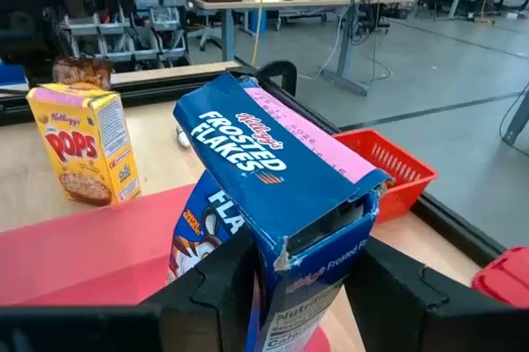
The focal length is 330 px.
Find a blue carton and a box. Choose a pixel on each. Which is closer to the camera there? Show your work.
Blue carton: pixel (270, 191), depth ≈ 8.2 cm
Box: pixel (77, 112), depth ≈ 29.4 cm
Compare the depths: 8.2 < 29.4
Answer: blue carton
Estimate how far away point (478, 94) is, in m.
3.072
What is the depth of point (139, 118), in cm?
53.3
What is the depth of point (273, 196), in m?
0.081
